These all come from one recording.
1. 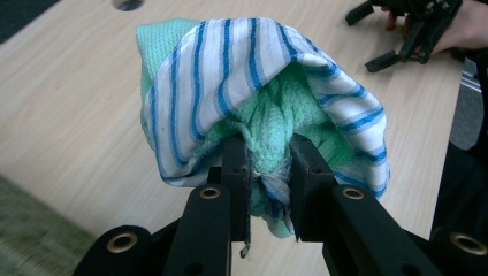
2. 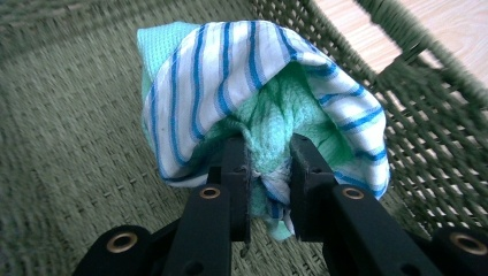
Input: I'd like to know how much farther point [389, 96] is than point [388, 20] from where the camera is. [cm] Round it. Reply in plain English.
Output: Point [389, 96] is 3 centimeters farther back.
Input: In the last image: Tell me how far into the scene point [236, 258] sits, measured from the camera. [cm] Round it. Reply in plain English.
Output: It's roughly 19 centimeters from the lens.
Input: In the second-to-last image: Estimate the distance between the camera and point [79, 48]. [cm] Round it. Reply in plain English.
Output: I'd estimate 35 centimeters.
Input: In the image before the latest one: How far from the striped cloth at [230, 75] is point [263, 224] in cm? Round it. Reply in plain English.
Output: Somewhere around 22 centimeters.
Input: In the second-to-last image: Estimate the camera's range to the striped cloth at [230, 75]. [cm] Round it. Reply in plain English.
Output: Somewhere near 9 centimeters.
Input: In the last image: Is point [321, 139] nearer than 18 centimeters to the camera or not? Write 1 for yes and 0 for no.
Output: 1
